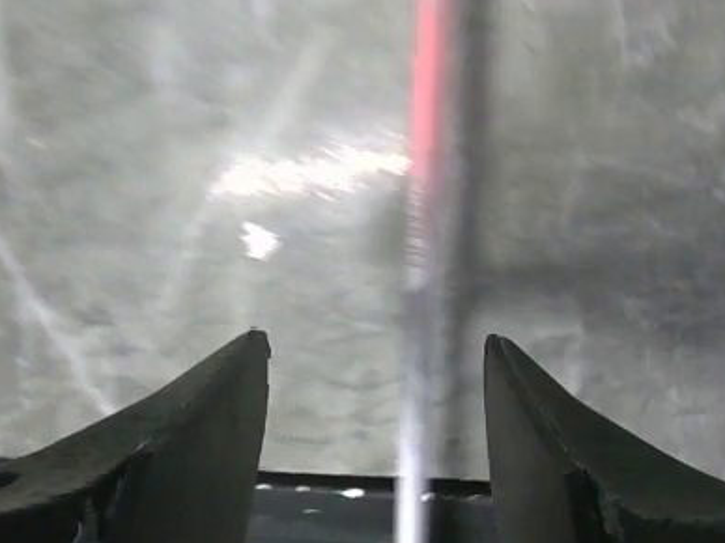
Q1. the depth at the surface at 215,144?
A1. Approximately 7.0in.

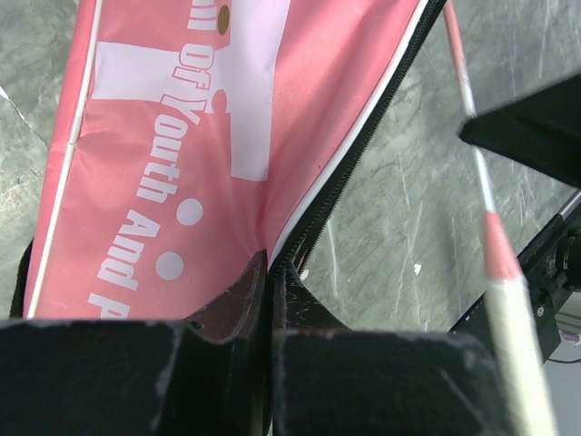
Q2. the depth at the surface at 86,312?
A2. Approximately 6.8in.

